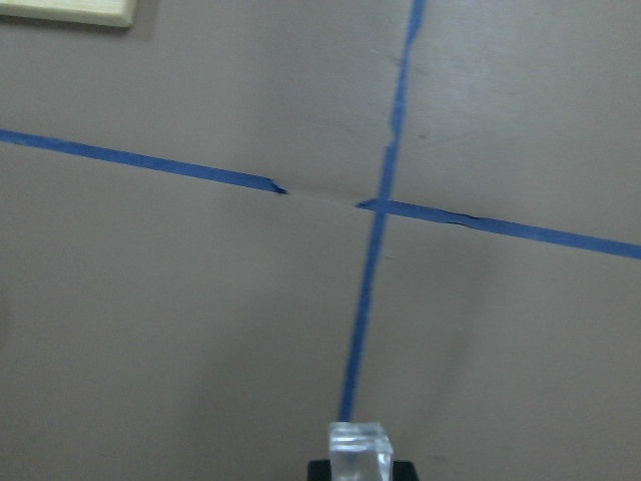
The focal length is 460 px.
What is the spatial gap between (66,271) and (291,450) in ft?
0.72

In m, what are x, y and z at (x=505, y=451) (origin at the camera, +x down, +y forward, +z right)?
(0.148, 0.321, 0.127)

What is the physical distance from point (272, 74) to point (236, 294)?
0.562 feet

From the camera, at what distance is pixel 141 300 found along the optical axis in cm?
35.2

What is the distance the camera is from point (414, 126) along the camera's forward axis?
347 millimetres

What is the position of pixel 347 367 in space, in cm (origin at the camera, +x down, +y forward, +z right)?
(9.3, 33.5, 1.8)

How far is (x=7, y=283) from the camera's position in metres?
0.36

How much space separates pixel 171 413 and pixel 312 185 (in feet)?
0.65

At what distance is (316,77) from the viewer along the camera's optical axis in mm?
356

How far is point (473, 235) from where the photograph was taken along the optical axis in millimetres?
336

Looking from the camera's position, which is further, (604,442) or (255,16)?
(255,16)

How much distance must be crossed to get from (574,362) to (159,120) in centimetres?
35.5

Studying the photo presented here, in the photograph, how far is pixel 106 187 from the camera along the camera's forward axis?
1.188 feet

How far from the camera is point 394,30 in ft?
1.17

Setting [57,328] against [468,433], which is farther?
[57,328]

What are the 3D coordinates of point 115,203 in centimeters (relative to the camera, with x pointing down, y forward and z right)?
(-2.7, 36.0, -16.0)

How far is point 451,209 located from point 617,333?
0.469 ft

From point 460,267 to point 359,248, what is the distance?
0.07 metres

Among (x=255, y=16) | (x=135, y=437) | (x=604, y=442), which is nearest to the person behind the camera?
(x=604, y=442)

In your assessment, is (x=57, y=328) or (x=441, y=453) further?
(x=57, y=328)

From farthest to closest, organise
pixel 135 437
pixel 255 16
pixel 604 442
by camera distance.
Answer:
pixel 255 16, pixel 135 437, pixel 604 442

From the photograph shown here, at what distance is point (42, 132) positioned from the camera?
371 millimetres

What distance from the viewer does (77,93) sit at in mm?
371
